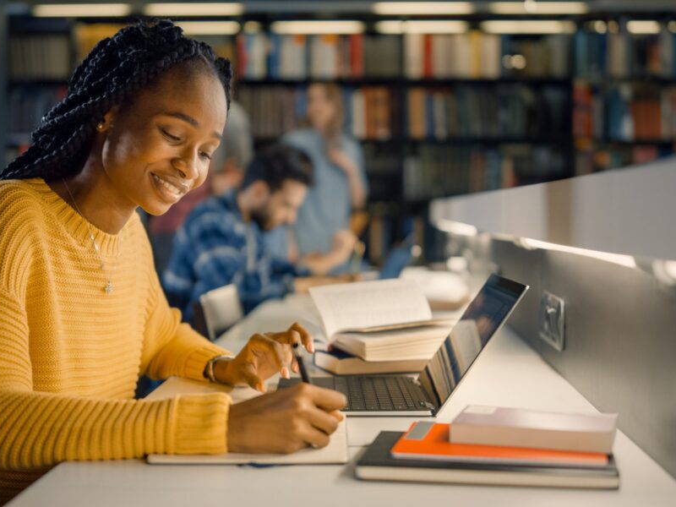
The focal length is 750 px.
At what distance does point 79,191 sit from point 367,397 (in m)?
0.55

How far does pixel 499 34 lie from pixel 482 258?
2.48 metres

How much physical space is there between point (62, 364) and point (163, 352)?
1.02ft

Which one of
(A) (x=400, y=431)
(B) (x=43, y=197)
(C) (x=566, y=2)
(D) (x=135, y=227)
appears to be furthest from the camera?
(C) (x=566, y=2)

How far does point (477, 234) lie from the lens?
248 cm

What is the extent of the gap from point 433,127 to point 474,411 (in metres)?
3.83

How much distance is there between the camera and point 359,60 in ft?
14.7

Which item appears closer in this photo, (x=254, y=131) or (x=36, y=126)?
(x=36, y=126)

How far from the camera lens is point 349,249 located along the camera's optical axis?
3968mm

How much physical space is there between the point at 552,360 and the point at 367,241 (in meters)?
3.31

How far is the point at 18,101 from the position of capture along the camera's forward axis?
4558 millimetres

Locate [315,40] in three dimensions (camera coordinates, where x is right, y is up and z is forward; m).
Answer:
(-0.13, 1.26, 4.46)

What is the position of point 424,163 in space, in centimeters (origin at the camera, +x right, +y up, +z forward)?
(52, 54, 457)

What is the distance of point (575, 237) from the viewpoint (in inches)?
39.8

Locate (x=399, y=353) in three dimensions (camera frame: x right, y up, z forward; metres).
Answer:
(0.11, -0.17, 1.31)

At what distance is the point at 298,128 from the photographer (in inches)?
179

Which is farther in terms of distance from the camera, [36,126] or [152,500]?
[36,126]

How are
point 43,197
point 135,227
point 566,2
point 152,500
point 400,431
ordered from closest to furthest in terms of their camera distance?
1. point 152,500
2. point 400,431
3. point 43,197
4. point 135,227
5. point 566,2

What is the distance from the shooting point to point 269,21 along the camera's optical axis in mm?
4554

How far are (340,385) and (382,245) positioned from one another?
3.44 m

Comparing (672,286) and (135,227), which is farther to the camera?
(135,227)

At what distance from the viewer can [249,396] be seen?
1175 mm

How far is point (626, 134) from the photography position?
451 centimetres
